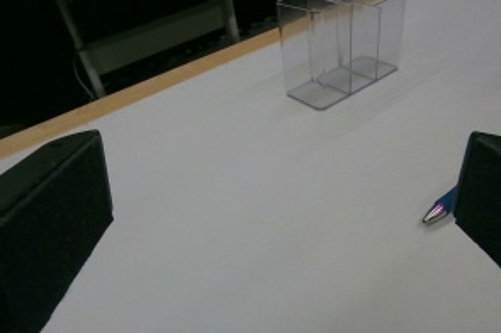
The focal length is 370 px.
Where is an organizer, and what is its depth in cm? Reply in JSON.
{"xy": [340, 19], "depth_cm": 34.3}
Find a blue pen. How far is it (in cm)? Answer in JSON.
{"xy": [440, 204], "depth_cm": 25.0}
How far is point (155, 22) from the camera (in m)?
1.805
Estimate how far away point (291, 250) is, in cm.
25.3
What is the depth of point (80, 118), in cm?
50.4
